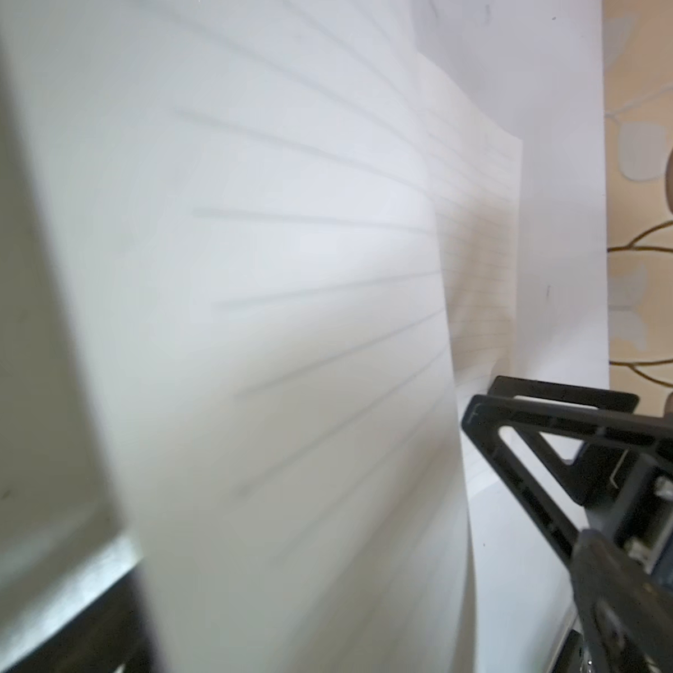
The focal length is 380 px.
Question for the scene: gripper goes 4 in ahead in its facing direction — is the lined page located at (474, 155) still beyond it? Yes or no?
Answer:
yes
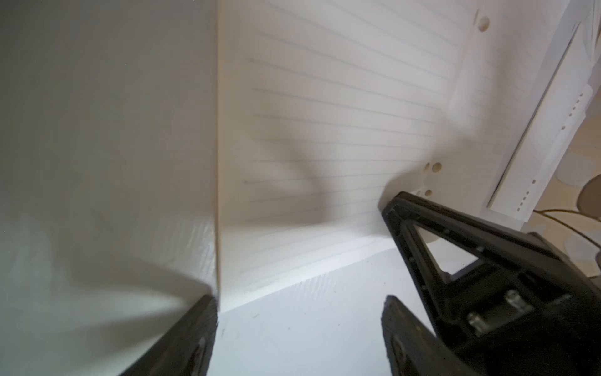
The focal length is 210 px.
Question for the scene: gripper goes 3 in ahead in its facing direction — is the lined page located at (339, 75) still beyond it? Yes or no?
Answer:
no
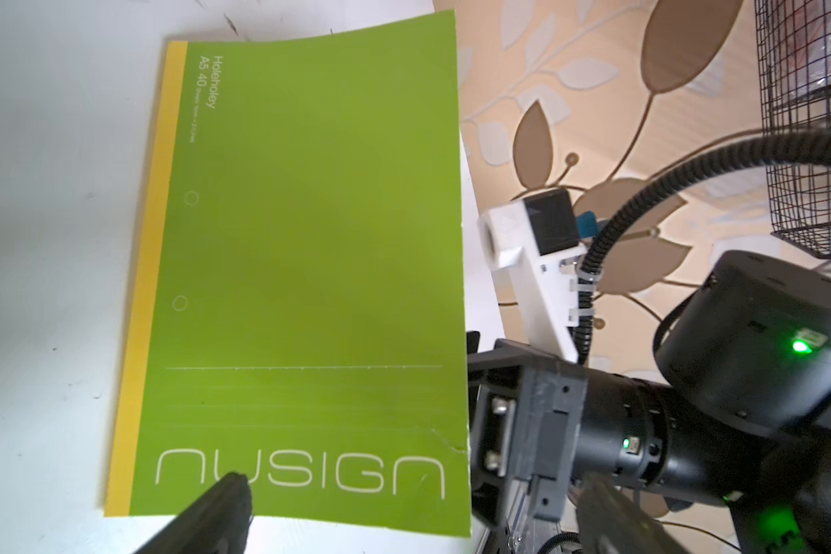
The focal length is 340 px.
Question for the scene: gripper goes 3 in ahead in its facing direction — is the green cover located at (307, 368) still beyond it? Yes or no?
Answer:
no
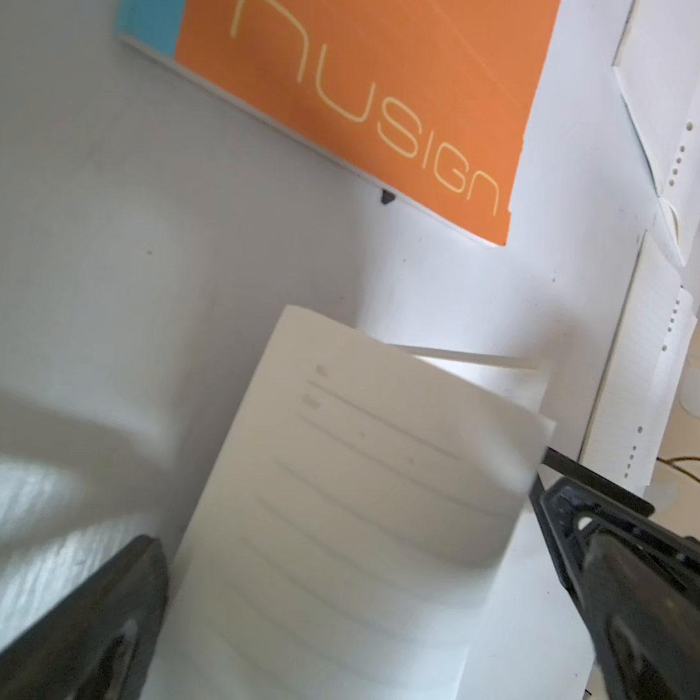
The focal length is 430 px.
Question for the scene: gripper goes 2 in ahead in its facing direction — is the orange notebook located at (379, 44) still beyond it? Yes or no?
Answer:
yes
